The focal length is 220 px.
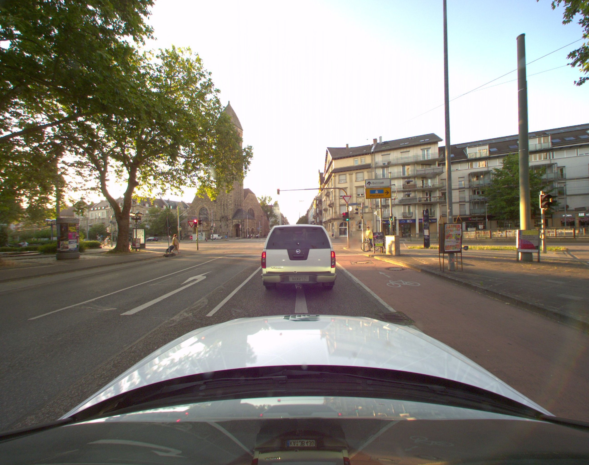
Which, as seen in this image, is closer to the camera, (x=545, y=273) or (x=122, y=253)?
(x=545, y=273)

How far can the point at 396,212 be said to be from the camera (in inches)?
1823

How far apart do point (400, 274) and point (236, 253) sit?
40.7 ft

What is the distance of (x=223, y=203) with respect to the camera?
79038 mm

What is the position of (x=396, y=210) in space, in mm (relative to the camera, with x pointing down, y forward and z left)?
(-4279, 46274, -20511)

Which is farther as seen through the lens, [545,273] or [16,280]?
[16,280]

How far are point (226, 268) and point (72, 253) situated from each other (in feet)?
44.3

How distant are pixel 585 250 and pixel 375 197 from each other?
1316cm

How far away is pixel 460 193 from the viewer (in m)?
45.1

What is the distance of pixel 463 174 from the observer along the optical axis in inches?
1765

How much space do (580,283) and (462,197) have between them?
4885 cm

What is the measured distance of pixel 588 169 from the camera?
37.7 m

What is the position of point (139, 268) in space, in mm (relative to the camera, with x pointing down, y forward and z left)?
(1883, 11319, 8152)

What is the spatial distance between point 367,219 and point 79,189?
4564 cm

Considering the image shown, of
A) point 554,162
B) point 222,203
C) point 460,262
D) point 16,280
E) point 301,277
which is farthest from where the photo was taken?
point 222,203

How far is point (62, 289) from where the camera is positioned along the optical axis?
6.94 meters

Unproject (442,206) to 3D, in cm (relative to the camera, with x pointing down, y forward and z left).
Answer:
(-518, 4636, -3017)

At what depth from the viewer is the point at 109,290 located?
21.2 ft

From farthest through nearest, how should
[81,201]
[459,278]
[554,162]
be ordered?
[554,162] > [81,201] > [459,278]

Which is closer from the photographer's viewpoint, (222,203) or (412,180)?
(412,180)

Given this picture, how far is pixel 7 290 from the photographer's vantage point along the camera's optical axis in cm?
721

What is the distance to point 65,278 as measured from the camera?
8.98m

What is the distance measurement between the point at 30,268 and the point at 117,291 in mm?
9903
